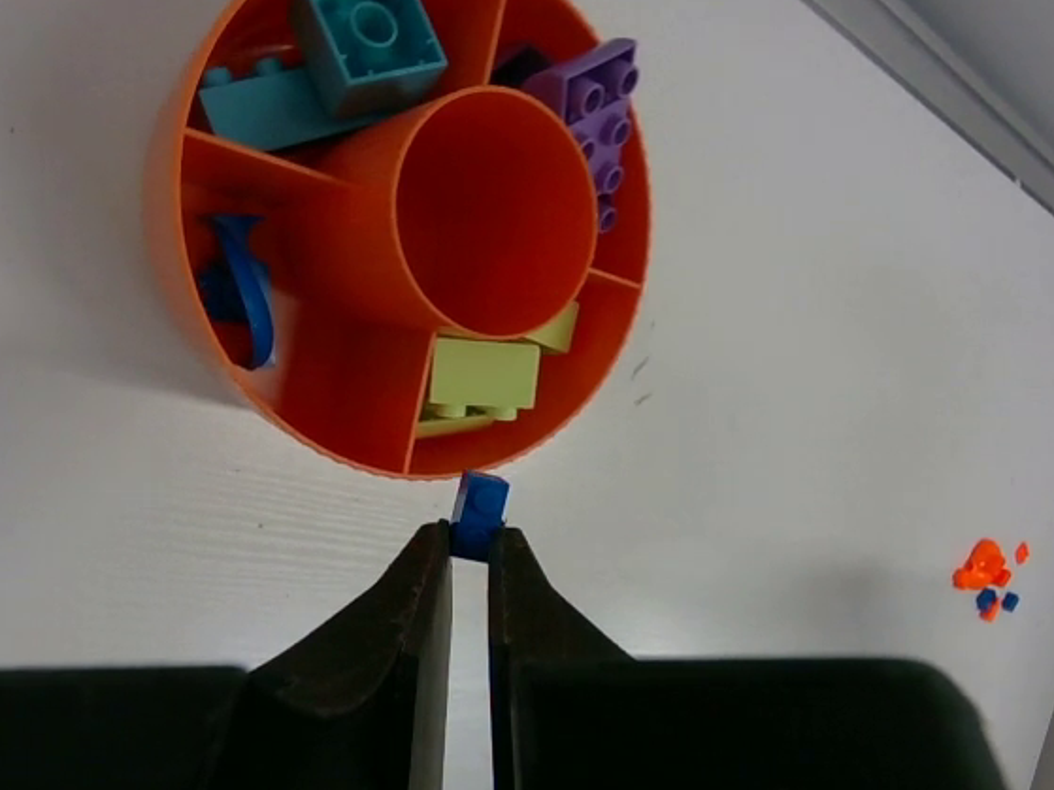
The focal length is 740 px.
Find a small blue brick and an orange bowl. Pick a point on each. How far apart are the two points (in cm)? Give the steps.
Small blue brick: at (483, 504), depth ≈ 13.9 cm
Orange bowl: at (174, 202), depth ≈ 16.6 cm
Difference in the image plane ≈ 9.7 cm
Depth difference = 16.6 - 13.9 = 2.7 cm
Distance = √(difference in the image plane² + depth difference²) = √(9.7² + 2.7²) = 10.1 cm
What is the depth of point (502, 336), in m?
0.195
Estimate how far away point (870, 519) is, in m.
0.535
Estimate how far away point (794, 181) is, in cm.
42.3
